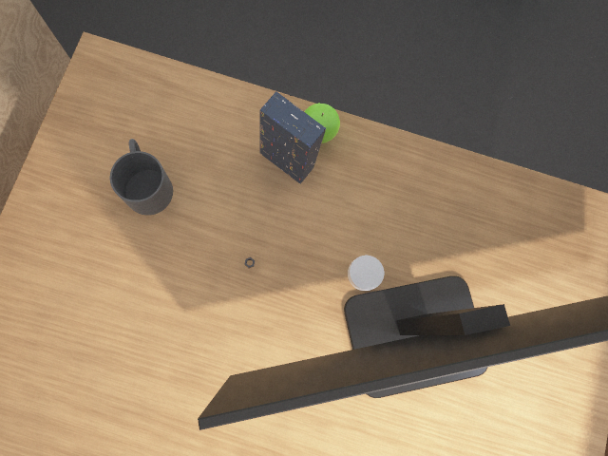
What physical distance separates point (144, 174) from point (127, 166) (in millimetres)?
48

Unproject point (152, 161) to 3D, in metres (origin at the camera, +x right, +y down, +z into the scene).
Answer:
(-0.253, -0.110, 0.818)

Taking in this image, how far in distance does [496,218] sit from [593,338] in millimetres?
549

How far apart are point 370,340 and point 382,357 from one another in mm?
314

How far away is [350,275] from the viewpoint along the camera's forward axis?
0.841 m

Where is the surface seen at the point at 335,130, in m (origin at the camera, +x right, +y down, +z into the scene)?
(0.055, -0.169, 0.866)

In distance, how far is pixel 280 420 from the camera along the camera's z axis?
802 millimetres

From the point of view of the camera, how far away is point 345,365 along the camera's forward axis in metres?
0.521

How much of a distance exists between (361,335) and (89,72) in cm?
68.0

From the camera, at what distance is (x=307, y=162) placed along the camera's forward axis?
2.591 feet

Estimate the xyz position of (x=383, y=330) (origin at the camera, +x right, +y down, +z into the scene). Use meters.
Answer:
(0.132, 0.171, 0.837)

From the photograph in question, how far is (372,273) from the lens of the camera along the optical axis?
2.767 feet

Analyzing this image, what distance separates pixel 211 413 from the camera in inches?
14.09

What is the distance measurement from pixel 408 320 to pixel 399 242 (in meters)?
0.159

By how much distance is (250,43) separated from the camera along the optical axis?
1837mm

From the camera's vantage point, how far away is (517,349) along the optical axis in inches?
14.85

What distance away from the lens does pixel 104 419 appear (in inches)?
30.65
